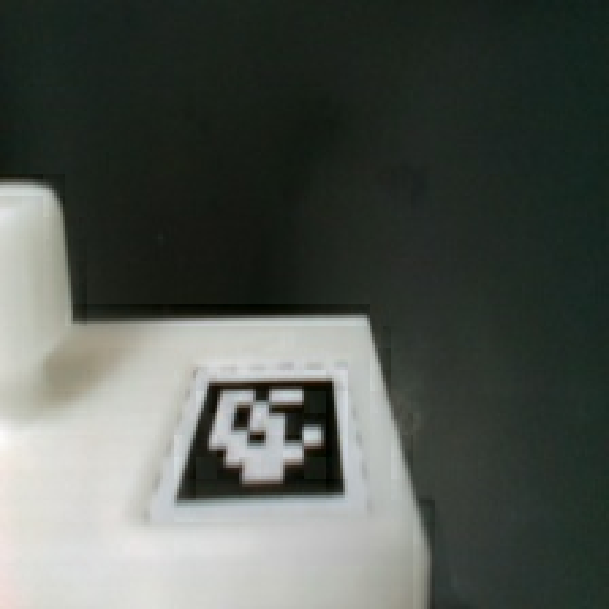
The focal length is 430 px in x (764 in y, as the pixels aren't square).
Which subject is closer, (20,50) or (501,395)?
(20,50)

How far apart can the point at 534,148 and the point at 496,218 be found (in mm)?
15

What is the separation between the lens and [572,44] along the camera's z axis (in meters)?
0.12

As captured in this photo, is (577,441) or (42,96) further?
(577,441)

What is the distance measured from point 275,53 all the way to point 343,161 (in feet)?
0.08

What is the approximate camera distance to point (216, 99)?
12.1cm

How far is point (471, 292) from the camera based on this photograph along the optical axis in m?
0.13

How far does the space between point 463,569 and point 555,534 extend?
0.106ft

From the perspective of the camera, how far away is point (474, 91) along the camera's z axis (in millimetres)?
121

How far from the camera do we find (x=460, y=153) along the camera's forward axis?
0.12m

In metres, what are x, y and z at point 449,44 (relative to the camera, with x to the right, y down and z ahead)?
(0.039, -0.040, 0.119)

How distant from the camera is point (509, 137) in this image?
12.4 cm

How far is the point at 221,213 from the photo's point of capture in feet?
0.41

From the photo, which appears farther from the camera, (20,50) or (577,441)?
(577,441)

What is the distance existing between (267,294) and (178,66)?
4.4 centimetres

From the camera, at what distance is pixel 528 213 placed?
0.13 meters

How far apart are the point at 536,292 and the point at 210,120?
0.335 ft

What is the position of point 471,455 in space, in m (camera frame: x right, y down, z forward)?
(0.054, 0.029, 0.143)

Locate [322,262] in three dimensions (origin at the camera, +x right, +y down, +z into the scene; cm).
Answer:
(0.4, -0.6, 13.0)

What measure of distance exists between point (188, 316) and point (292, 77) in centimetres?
5.1

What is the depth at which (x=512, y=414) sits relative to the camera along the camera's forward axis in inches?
5.53
